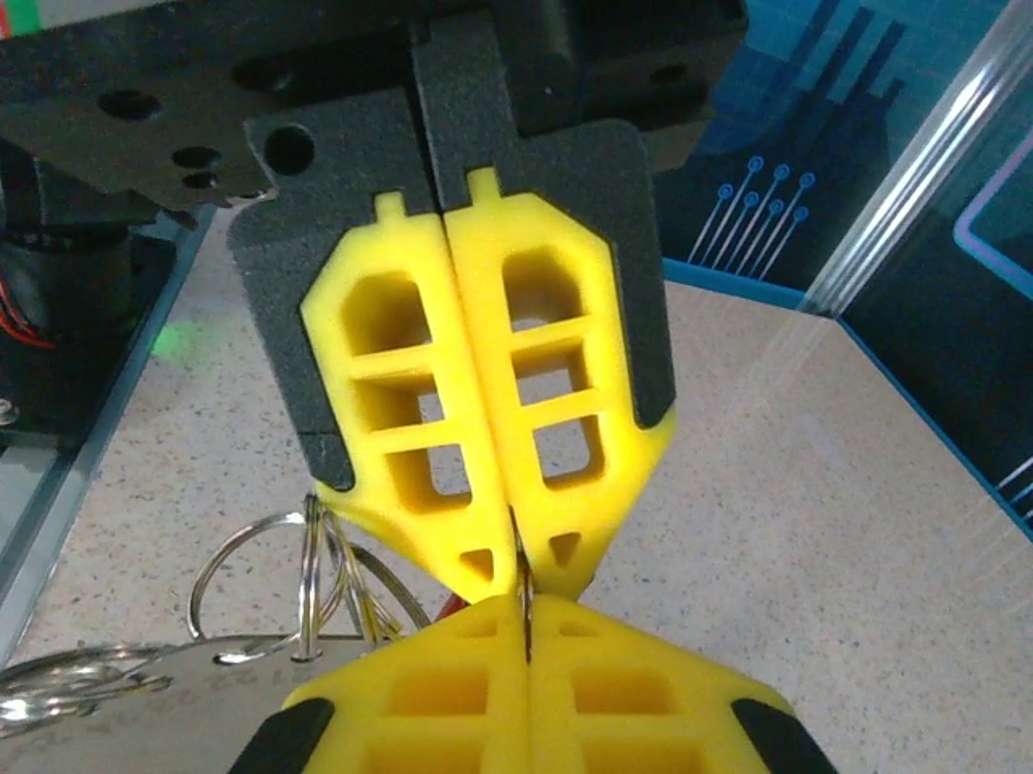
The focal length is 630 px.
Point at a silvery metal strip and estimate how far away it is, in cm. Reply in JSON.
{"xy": [998, 63], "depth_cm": 65.4}
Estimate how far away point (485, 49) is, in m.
0.074
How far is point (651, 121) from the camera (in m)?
0.110
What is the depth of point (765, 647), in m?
0.363
